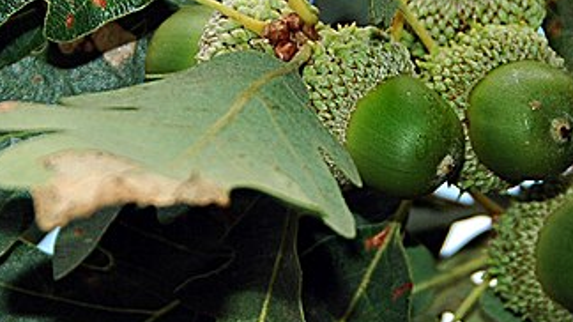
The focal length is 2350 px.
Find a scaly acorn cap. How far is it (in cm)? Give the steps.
Position in the image: (474, 68)
Opposite edges: (455, 183), (494, 25)
Span in the image = √((494 - 455)² + (183 - 25)²) = 163 px
True span ≈ 2.0 cm
Depth = focal length · true span / span in the image = 2350 · 2.0 / 163 = 28.8 cm
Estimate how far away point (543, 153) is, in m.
0.287
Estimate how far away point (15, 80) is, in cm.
30.4
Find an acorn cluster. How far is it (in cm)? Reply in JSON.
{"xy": [455, 114], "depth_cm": 28.8}
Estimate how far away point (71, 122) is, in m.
0.237
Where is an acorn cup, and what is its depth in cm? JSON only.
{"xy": [572, 255], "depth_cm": 30.4}
